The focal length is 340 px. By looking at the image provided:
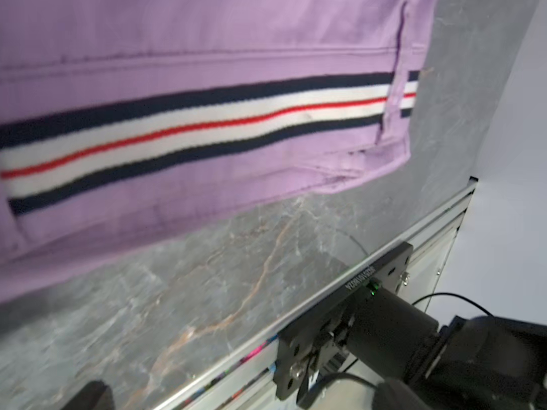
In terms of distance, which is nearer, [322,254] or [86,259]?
[86,259]

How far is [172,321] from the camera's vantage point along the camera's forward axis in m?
0.15

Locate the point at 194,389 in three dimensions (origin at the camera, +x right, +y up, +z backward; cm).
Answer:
(-4.5, -9.6, -18.3)

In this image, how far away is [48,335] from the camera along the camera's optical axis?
10.5 cm

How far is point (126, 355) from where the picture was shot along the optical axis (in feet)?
0.44

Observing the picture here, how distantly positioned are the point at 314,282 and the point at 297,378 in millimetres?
77

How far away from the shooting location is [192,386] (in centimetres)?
18.1

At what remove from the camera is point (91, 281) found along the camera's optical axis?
0.11 m

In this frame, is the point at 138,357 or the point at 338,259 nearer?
the point at 138,357

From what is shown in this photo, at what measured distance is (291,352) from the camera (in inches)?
9.69

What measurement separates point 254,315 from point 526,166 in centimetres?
42.8

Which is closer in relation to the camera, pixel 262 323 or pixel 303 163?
pixel 303 163

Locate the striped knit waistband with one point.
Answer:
(195, 119)

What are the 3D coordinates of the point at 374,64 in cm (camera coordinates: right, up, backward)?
(4.2, 5.5, -14.8)

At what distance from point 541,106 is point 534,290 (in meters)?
0.22

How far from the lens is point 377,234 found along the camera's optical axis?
297 millimetres

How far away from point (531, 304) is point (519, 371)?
341mm

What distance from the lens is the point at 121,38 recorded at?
0.259 ft
